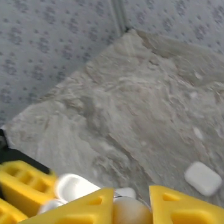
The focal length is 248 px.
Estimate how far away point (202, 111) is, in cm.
54.5
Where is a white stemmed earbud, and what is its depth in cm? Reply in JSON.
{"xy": [131, 219], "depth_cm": 8.1}
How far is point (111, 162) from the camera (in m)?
0.51
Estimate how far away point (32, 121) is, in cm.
64.7
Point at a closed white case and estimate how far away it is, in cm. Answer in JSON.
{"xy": [202, 178], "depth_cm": 42.0}
